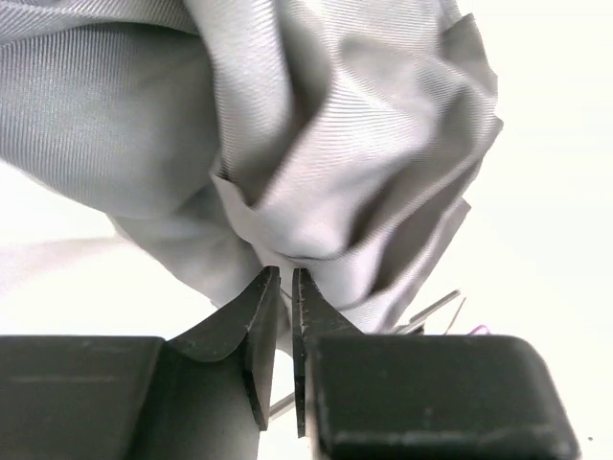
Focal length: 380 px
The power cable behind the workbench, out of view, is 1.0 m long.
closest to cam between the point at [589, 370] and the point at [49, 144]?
the point at [49, 144]
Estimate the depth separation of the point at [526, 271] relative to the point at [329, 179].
around 60.9 cm
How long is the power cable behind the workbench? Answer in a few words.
1.0 m
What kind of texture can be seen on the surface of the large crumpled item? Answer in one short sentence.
It has fine, closely spaced ribbed lines.
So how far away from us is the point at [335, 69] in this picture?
around 11.2 cm
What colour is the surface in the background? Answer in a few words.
White
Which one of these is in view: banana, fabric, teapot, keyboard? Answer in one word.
Fabric
